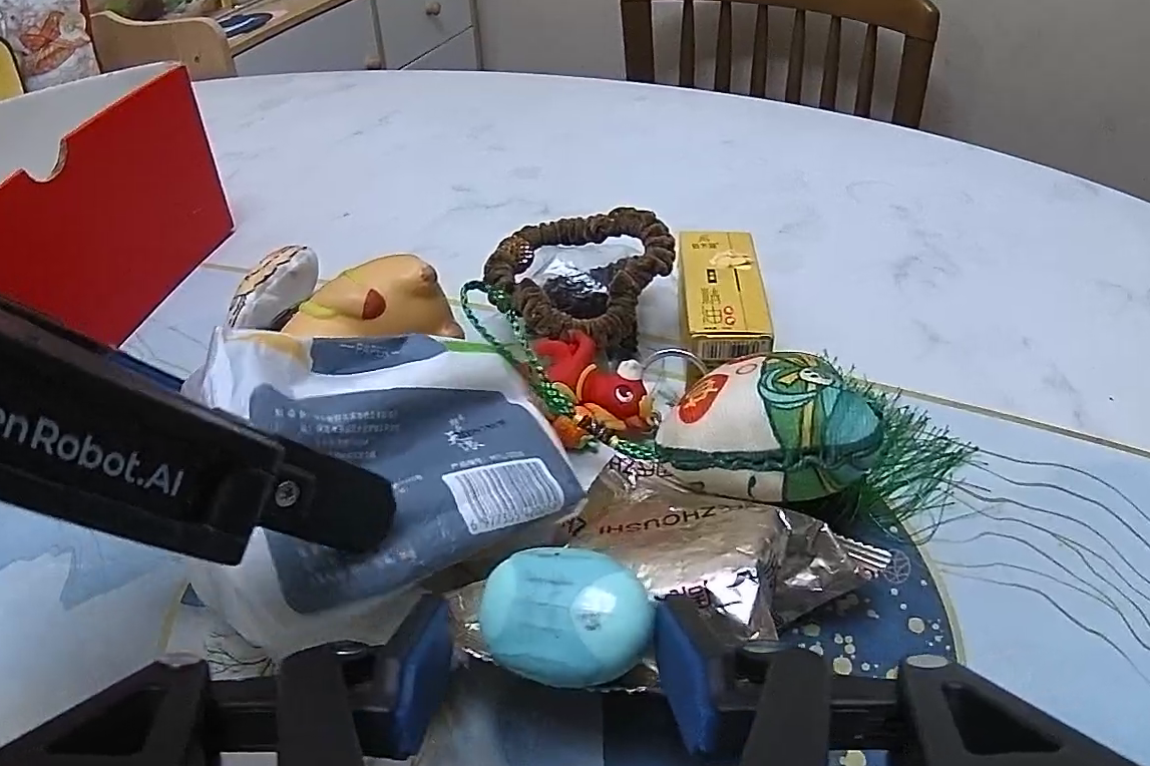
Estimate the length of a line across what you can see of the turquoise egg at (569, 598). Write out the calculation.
Actual size ≈ 2.7 cm
Edge pixels: (549, 685), (581, 549)
Size in pixels = √((581 − 549)² + (685 − 549)²) = 140 px
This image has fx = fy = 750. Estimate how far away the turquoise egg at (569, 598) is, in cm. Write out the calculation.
Distance = focal length × actual size / size in pixels = 750 × 2.7 / 140 = 14.5 cm
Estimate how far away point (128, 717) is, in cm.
7.4
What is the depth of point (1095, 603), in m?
0.20
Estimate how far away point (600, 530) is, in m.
0.20
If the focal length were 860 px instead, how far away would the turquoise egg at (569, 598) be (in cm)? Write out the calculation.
Distance = focal length × actual size / size in pixels = 860 × 2.7 / 140 = 16.6 cm
